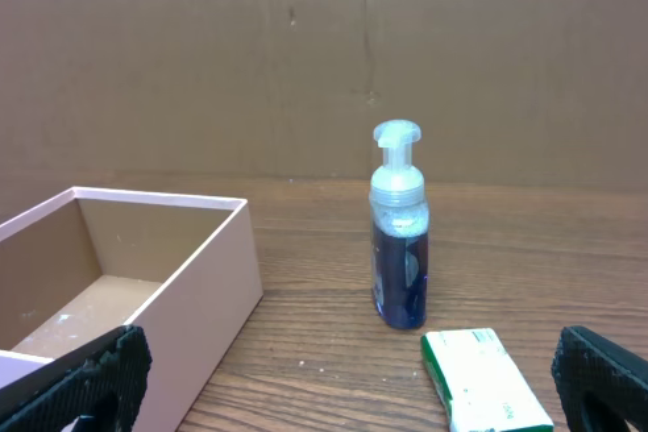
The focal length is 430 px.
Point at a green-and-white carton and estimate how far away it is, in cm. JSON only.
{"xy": [487, 398], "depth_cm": 26.0}
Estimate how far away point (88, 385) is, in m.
0.075
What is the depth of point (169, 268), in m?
0.421
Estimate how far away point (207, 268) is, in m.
0.303
